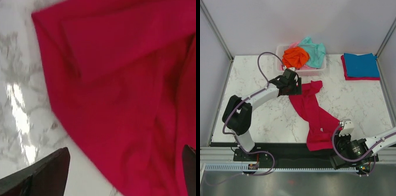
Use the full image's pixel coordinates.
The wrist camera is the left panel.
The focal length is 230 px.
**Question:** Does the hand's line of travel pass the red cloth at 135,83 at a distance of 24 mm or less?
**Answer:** Yes.

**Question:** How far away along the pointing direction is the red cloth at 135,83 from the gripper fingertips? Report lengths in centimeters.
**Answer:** 8.0

